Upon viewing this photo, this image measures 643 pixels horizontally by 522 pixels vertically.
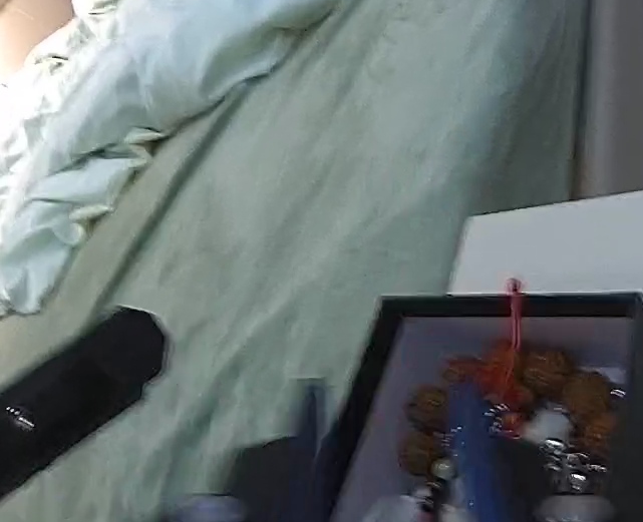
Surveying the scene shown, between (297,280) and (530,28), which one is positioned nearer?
(297,280)

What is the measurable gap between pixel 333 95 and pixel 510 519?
463 mm

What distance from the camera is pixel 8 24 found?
6.632ft

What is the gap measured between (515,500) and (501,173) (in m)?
0.306

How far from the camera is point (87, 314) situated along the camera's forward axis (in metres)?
0.617

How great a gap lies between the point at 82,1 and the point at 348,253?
1.447 m

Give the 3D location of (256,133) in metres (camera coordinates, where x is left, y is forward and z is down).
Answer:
(0.064, 0.584, -0.122)

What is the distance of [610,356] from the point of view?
0.192m

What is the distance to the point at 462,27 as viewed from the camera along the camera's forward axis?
1.461 ft

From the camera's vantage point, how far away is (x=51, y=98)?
1169 mm

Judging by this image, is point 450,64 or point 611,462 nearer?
point 611,462

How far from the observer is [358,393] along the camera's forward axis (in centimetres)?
22.8

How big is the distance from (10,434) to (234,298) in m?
0.323

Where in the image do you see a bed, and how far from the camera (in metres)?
(385, 158), 0.407 metres

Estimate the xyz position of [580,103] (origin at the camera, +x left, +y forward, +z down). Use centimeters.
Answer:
(-24.6, 54.3, -15.2)

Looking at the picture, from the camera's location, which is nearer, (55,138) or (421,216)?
(421,216)

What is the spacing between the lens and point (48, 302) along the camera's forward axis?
785 mm

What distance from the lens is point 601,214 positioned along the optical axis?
0.848ft
